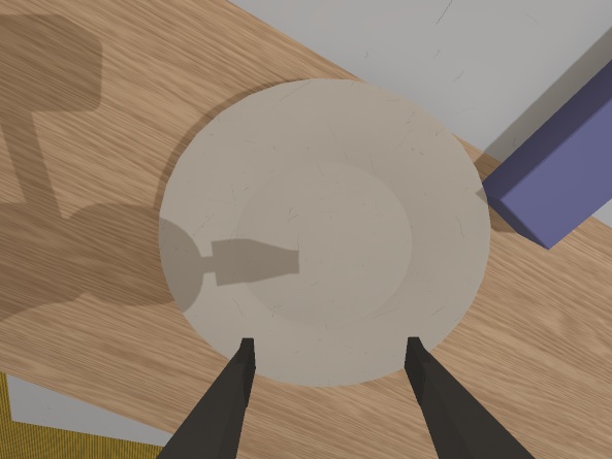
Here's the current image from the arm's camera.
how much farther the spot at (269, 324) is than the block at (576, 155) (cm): 7.4
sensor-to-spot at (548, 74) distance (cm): 18.9
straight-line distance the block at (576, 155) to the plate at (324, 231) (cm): 15.7
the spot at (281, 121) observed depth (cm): 19.0
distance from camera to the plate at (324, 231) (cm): 22.2
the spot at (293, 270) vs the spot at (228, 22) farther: spot at (293, 270)
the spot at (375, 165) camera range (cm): 20.4
